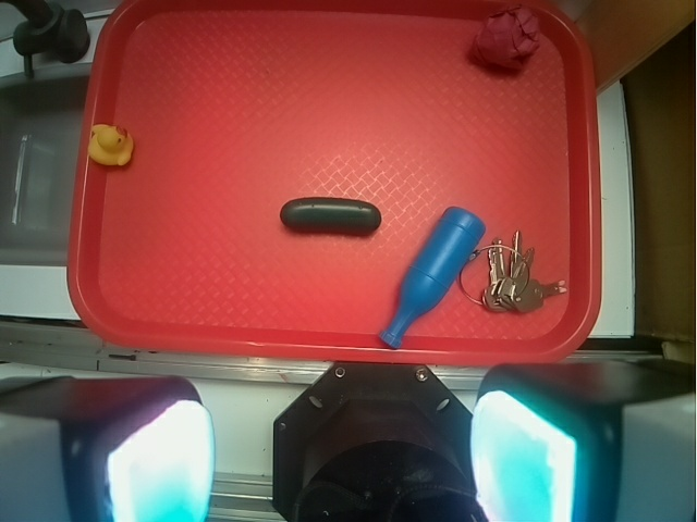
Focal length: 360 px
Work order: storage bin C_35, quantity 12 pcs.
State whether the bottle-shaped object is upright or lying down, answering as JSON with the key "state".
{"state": "lying down"}

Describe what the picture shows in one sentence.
A red tray holds a small yellow rubber duck, a dark rounded oblong object, a blue bottle-shaped object, a ring of keys and a crumpled reddish ball, with a gripper's glowing fingers at the bottom edge.

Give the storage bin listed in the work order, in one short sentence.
The storage bin is C_35.

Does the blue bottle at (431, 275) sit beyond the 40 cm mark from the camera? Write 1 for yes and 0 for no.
0

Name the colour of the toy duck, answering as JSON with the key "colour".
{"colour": "yellow"}

